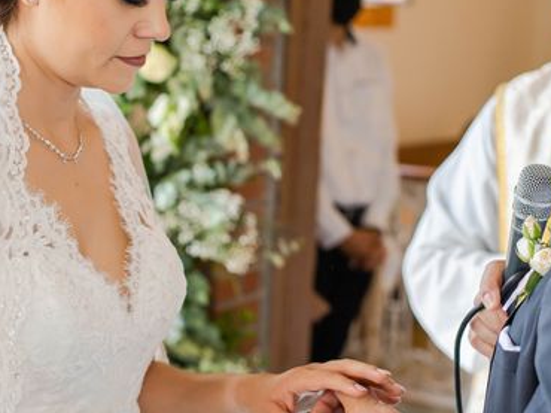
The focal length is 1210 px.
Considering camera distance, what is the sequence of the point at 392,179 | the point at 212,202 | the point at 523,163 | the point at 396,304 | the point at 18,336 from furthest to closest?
the point at 396,304 → the point at 392,179 → the point at 212,202 → the point at 523,163 → the point at 18,336

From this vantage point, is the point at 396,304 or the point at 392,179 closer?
the point at 392,179

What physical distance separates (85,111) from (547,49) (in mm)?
7186

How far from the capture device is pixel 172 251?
1.90 metres

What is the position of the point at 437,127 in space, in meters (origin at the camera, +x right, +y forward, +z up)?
(1.03, 7.72, 0.50)

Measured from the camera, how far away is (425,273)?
256cm

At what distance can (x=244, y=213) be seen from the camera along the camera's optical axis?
322cm

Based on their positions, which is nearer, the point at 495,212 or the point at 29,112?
the point at 29,112

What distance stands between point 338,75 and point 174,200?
5.28ft

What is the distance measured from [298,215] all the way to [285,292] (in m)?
0.24

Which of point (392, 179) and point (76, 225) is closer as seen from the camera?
point (76, 225)

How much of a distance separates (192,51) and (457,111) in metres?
5.17

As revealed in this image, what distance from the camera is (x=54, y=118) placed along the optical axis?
1.79 m

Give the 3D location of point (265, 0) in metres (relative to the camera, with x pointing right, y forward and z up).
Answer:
(-0.03, 3.36, 0.57)

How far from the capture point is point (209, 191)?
3.06m

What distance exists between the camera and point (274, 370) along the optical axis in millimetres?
3733

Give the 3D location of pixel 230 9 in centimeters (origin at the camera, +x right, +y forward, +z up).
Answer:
(-11, 300, 49)

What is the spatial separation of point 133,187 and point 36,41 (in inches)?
12.7

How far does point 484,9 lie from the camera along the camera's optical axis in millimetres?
8119

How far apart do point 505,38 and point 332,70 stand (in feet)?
14.4

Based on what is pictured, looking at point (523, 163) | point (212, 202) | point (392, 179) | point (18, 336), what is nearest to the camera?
point (18, 336)

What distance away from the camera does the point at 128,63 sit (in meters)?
1.69

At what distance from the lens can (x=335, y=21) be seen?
4.46 meters
